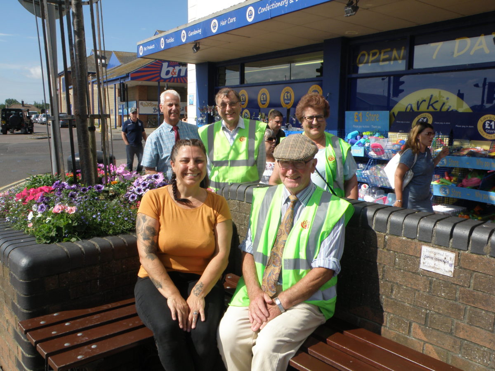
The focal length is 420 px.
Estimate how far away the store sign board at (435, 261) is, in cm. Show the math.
Edge pixels: (420, 257), (454, 265)
Physical size ≈ 19.1 cm
Size in pixels = √((454 - 420)² + (265 - 257)²) = 35 px
Distance from the camera = focal length × physical size / size in pixels = 420 × 19.1 / 35 = 229.2 cm
